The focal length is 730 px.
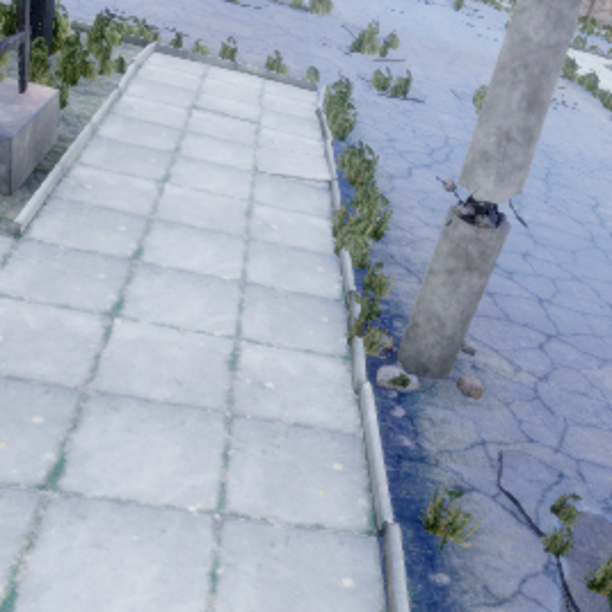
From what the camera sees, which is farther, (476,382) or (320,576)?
(476,382)

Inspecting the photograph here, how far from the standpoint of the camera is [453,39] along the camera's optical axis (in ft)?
80.1

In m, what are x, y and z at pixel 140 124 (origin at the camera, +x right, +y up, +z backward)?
(-2.18, 2.37, -10.07)

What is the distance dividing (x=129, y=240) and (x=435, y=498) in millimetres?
4073

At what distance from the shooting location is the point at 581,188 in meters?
12.8

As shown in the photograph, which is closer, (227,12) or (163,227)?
(163,227)

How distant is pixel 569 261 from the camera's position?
31.4ft

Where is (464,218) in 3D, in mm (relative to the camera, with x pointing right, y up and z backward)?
(1275, 680, -5865)

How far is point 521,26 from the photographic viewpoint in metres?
5.27

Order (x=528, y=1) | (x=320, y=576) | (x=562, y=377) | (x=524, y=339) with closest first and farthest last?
(x=320, y=576), (x=528, y=1), (x=562, y=377), (x=524, y=339)

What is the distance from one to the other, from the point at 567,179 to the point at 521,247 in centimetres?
423

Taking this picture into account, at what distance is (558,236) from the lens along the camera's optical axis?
1032cm

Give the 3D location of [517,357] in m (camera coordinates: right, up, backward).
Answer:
(2.05, -0.52, -6.97)

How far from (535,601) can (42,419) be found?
3.33m

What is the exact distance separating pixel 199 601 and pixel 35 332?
2650 mm

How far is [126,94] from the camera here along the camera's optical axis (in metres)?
11.0

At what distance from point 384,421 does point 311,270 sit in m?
2.38

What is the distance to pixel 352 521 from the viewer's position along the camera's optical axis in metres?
4.56

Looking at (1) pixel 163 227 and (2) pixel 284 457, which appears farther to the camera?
(1) pixel 163 227

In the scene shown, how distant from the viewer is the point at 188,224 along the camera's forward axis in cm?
777

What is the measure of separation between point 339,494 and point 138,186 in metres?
4.84

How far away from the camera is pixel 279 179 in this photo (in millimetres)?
9578

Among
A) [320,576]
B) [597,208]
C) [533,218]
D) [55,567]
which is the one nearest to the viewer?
[55,567]
